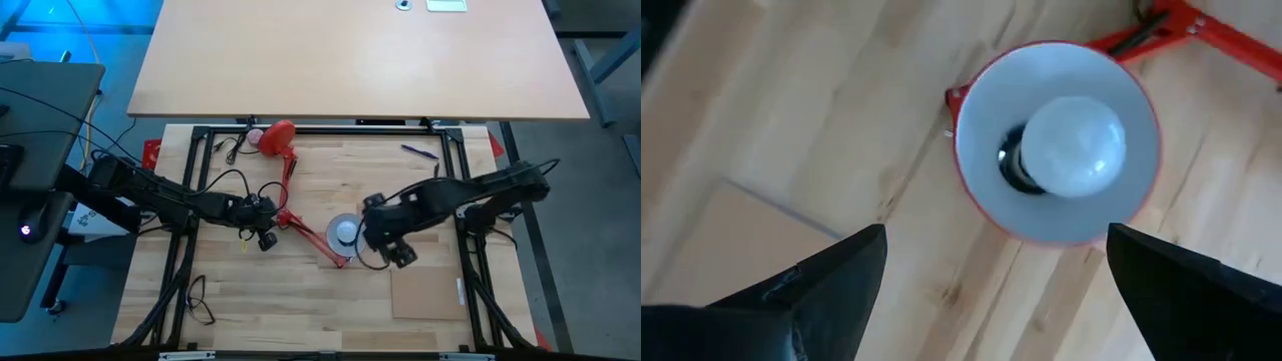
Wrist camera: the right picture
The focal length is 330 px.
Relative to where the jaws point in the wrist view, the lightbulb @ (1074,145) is 1.1 cm up.
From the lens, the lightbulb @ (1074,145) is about 18.0 cm away.
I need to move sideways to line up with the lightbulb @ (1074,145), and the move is 4.9 cm right.
